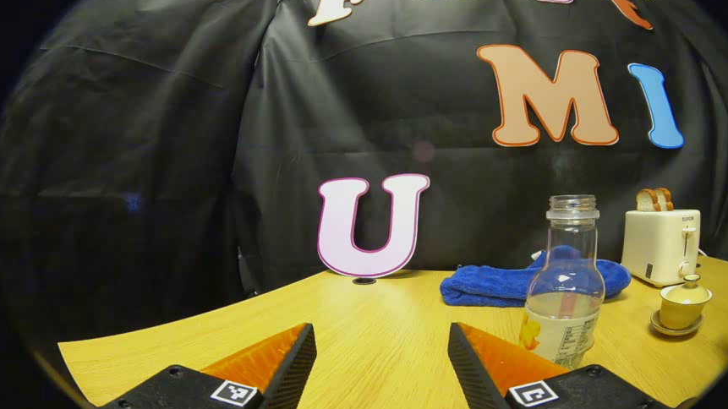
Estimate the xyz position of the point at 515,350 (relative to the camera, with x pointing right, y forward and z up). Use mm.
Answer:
(69, 95, -78)

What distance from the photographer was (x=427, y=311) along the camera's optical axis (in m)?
0.408

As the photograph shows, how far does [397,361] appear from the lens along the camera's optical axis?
0.835 feet

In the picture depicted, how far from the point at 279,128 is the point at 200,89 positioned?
1.006ft

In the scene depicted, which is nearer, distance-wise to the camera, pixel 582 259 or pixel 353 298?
pixel 582 259

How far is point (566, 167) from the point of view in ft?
1.727

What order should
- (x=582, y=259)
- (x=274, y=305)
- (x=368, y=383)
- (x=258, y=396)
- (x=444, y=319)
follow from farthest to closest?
(x=274, y=305) > (x=444, y=319) > (x=368, y=383) > (x=582, y=259) > (x=258, y=396)

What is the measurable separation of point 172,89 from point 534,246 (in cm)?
111.0

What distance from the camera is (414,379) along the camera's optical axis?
215mm

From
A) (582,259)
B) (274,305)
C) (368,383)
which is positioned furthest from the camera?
(274,305)

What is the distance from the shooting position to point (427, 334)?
0.320 meters

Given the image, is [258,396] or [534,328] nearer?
[258,396]

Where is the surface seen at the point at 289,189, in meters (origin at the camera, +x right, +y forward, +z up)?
(-0.217, 0.767, 0.049)

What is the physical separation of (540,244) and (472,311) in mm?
342

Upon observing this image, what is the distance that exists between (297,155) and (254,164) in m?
0.132

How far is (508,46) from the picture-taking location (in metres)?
0.523

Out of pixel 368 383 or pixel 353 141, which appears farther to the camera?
pixel 353 141

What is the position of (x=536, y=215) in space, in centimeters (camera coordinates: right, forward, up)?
(42.6, 57.6, -3.1)

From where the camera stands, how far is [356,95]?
29.53 inches

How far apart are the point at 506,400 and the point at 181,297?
80.8 cm

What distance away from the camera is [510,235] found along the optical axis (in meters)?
0.610

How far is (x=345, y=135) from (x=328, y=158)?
0.300 feet

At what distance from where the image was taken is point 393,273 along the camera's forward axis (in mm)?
686
